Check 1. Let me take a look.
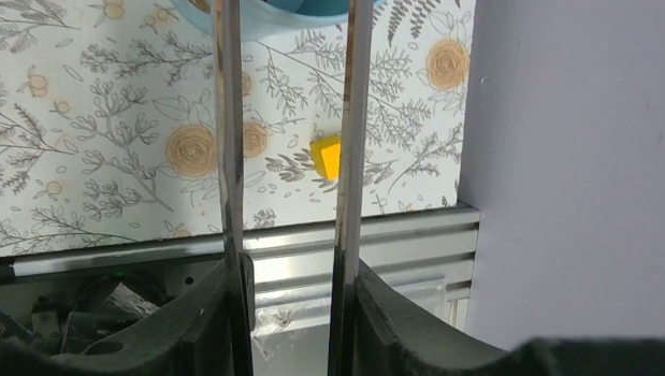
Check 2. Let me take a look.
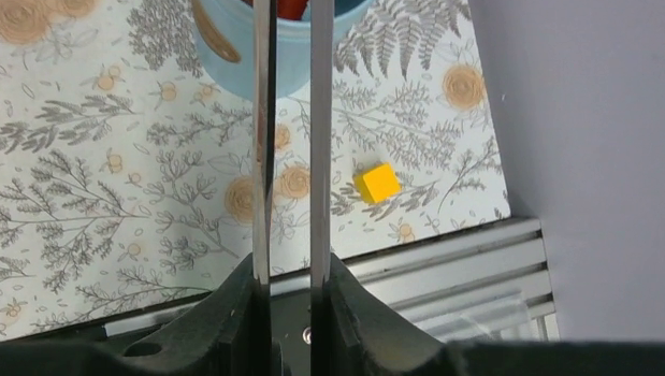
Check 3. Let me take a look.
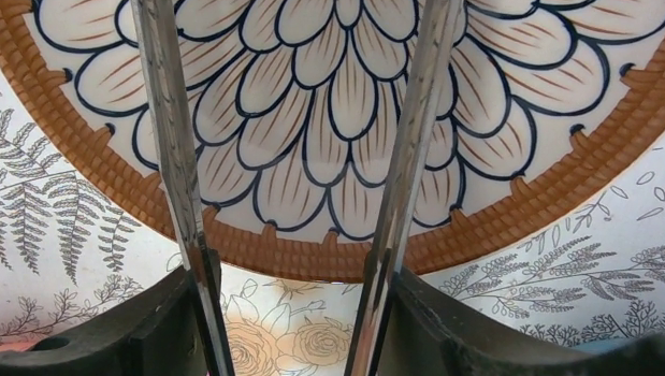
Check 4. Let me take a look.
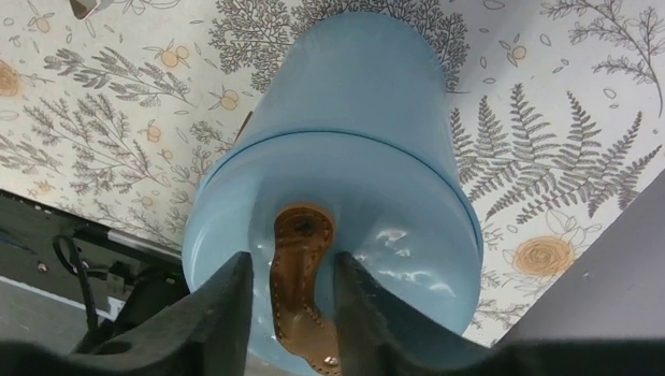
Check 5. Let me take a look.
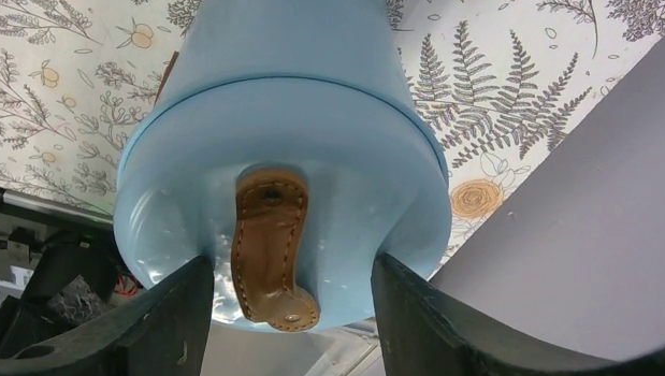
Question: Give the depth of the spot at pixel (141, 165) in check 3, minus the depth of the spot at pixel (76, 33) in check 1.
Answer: -13.4 centimetres

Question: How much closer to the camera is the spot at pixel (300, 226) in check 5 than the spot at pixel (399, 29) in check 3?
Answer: 3.2 centimetres

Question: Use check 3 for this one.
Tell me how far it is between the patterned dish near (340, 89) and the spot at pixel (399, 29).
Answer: 2.6 centimetres

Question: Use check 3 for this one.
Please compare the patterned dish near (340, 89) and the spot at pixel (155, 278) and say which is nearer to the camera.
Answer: the patterned dish near (340, 89)

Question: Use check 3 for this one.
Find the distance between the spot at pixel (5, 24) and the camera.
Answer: 12.5 centimetres

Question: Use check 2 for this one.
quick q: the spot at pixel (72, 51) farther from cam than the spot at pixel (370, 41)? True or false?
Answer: false

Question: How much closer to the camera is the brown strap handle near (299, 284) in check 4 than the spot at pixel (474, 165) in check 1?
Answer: 29.6 centimetres

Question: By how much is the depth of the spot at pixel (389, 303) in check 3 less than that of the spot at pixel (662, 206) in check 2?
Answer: 21.9 centimetres

